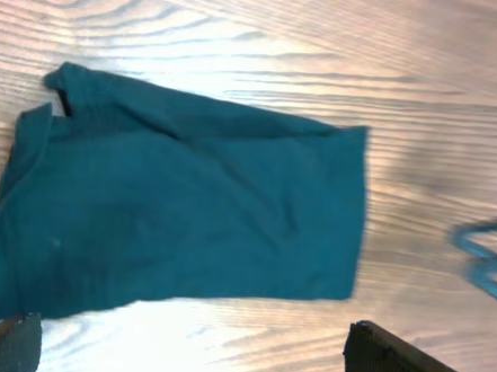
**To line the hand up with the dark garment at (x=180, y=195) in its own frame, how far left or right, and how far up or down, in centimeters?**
It's 1.3 centimeters to the left and 6.3 centimeters down in the gripper's frame.

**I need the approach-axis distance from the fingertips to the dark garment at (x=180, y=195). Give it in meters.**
Estimated 0.222 meters.

